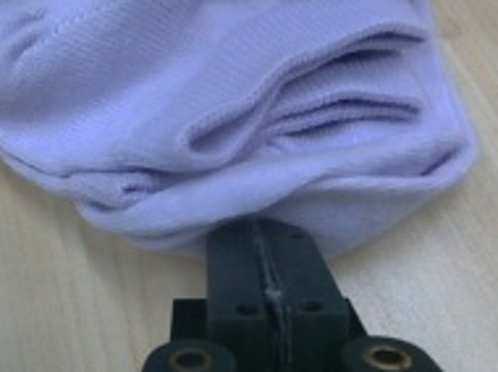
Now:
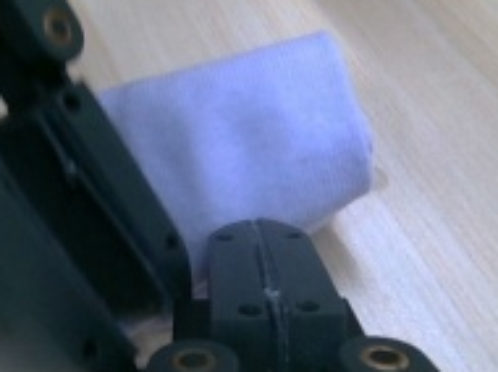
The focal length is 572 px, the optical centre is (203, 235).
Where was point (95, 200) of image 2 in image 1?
moved
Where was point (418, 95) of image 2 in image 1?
out of view
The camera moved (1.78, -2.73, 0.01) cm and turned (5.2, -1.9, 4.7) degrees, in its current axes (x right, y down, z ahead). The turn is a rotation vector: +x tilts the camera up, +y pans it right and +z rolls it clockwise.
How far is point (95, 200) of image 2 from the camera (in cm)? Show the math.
In image 1: it moved, so can't triangulate
Estimated depth ≈ 8.7 cm
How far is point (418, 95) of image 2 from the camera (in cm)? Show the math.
In image 1: out of view, so can't triangulate
Estimated depth ≈ 14.2 cm
